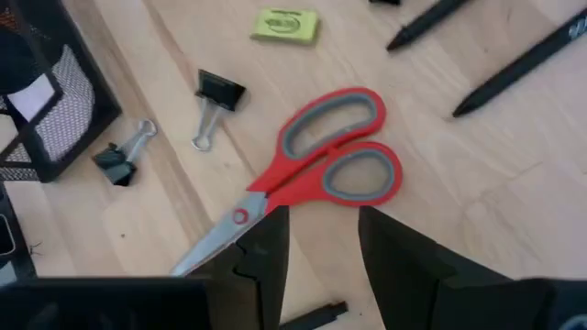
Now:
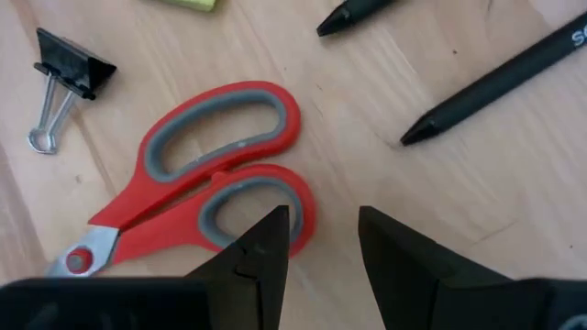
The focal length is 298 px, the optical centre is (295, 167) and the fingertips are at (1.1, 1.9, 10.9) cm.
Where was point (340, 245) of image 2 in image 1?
[419, 192]
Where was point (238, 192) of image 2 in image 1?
[348, 161]
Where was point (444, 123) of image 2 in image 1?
[482, 99]
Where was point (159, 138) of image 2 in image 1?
[290, 131]
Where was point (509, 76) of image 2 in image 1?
[526, 63]
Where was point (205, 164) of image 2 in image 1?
[323, 145]
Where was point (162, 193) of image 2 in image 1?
[295, 167]
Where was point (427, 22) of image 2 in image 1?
[464, 32]
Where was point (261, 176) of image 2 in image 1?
[365, 149]
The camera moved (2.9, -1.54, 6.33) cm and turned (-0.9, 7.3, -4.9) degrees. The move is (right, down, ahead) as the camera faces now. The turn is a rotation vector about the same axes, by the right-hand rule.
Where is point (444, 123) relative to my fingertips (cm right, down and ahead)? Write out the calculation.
In image 1: (482, 99)
Lens distortion: small, but the shift is too small to rely on once the turn is undone
Depth ≈ 10.5 cm
Right of the camera = (x - centre x) * depth / focal length = (444 - 295) * 10.5 / 298 = 5.2 cm
Down from the camera = (y - centre y) * depth / focal length = (123 - 167) * 10.5 / 298 = -1.6 cm
From the fingertips = (right, down, depth) - fingertips = (5.2, -1.6, 10.5) - (1.1, 1.9, 10.9) = (4.1, -3.5, -0.4) cm
If I closed now, would that point be between the fingertips? no
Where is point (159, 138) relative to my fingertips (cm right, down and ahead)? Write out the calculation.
In image 1: (290, 131)
Lens distortion: small
Without the rotation = (290, 131) rotated by (0.9, -7.3, 4.9) degrees = (255, 124)
Parallax in x = 255 - 159 = 96 px
Pixels from centre = 255 - 295 = -40 px
Depth = (focal length * move right - pixels from centre * move ahead) / parallax = (298 * 2.9 - (-40) * 6.33) / 96 = (864.2 - (-253.2)) / 96 = 1117.4 / 96 = 11.6 cm
Right of the camera = (x - centre x) * depth / focal length = (159 - 295) * 11.6 / 298 = -5.3 cm
Down from the camera = (y - centre y) * depth / focal length = (138 - 167) * 11.6 / 298 = -1.1 cm
From the fingertips = (right, down, depth) - fingertips = (-5.3, -1.1, 11.6) - (1.1, 1.9, 10.9) = (-6.4, -3.0, 0.7) cm
If I closed now, would that point be between the fingertips? no
